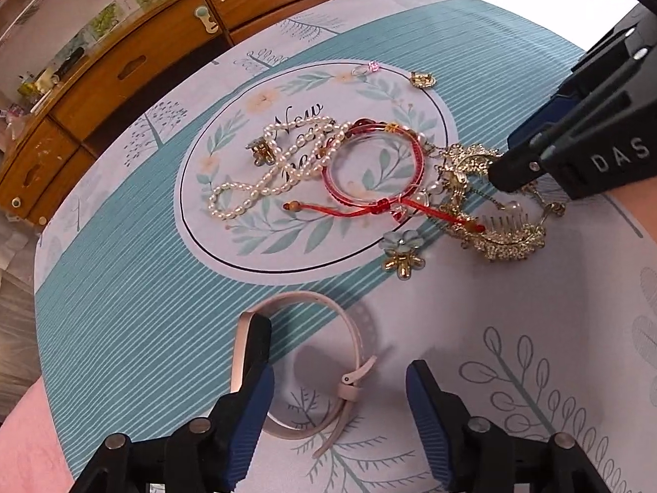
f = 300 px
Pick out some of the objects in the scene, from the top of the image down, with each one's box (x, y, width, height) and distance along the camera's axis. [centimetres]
1. pearl necklace: [208, 116, 144, 104]; 18.3 cm
2. pink ring: [322, 119, 103, 88]; 16.8 cm
3. gold flower earring: [246, 137, 29, 29]; 18.3 cm
4. gold flower earring: [379, 230, 46, 50]; 14.6 cm

